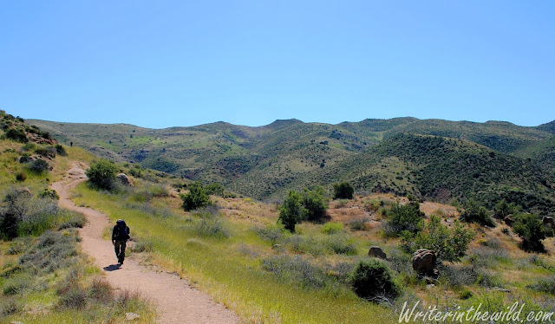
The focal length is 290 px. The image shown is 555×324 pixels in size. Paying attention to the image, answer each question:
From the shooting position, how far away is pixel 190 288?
8797mm

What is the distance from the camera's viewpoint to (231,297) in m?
7.96

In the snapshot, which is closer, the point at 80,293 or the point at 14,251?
the point at 80,293

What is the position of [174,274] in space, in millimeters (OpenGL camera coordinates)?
(-3539, -3868, -9906)

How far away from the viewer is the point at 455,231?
1714cm

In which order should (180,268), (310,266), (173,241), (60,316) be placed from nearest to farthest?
(60,316) → (180,268) → (310,266) → (173,241)

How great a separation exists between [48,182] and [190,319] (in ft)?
82.5

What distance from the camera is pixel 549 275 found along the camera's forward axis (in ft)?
49.8

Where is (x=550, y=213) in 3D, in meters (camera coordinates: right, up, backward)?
(38.40, -7.27, -40.50)

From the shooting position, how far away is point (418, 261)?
1429cm

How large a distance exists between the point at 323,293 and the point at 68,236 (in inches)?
452

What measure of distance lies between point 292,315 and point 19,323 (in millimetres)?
5792

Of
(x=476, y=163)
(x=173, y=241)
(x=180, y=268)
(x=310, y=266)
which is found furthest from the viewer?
(x=476, y=163)

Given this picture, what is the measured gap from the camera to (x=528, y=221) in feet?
81.3

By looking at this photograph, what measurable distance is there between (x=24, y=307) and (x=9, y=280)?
270 cm

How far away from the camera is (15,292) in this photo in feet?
27.2

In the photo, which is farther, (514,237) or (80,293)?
(514,237)

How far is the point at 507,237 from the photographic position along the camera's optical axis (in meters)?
26.5

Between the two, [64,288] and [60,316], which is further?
[64,288]

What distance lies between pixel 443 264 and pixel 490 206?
1539 inches

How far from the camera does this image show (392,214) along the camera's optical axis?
26531mm

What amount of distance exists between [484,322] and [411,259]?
32.3 feet

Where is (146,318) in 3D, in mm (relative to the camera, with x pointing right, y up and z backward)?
(-2864, -3412, -6270)
